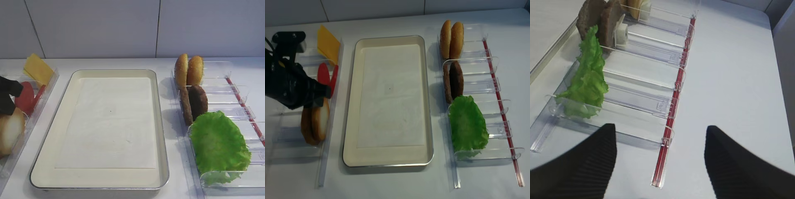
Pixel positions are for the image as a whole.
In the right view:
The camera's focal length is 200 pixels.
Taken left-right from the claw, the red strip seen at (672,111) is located 0.016 m right.
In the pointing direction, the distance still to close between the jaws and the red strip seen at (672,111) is 0.193 m.
